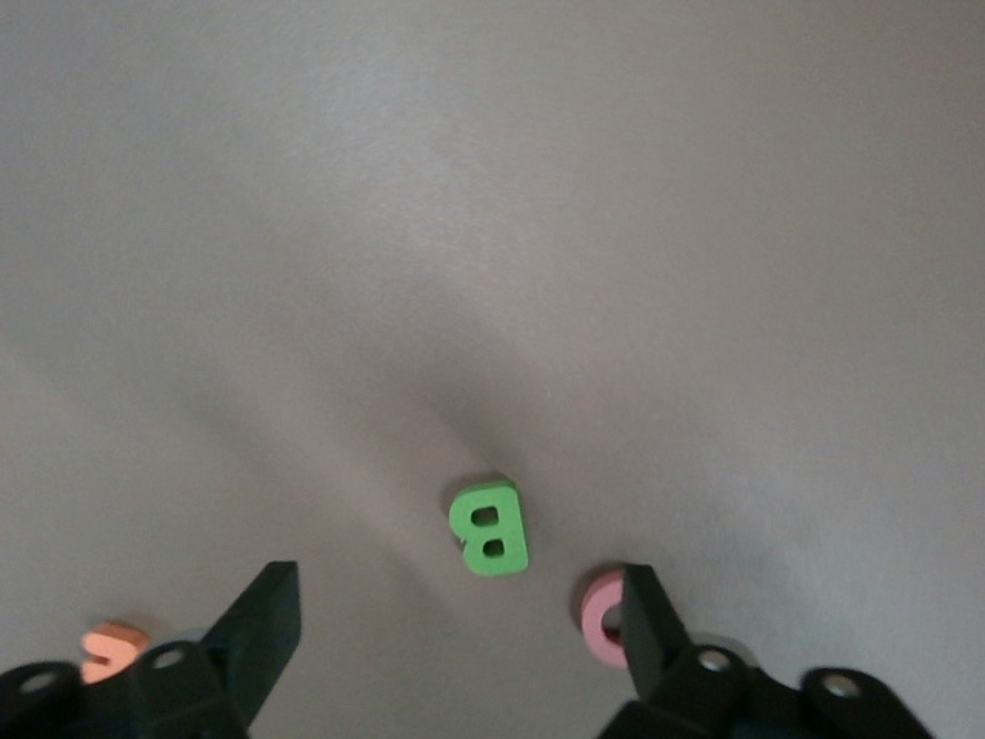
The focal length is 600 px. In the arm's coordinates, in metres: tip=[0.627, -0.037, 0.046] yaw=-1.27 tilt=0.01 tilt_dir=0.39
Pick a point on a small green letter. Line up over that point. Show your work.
Small green letter: pixel (484, 516)
Going straight down, the gripper lands at: (468, 544)
Gap right in the picture ≈ 0.005 m
Gap up in the picture ≈ 0.008 m
Picture right, in the arm's axes = (cos(yaw), sin(yaw)) = (cos(-1.27), sin(-1.27)) = (0.296, -0.955)
Picture up, in the arm's axes = (-sin(yaw), cos(yaw)) = (0.955, 0.296)
Move = gap right × picture right + gap up × picture up = 0.005 × (0.296, -0.955) + 0.008 × (0.955, 0.296) = (0.009, -0.002) m
Goal = tip + move = (0.627, -0.037) + (0.009, -0.002) = (0.636, -0.039) m
Length of the move = √(0.009² + (-0.002)²) = 0.009 m
Lined up to begin with (within 0.02 m)? 0.009 < 0.02, so yes
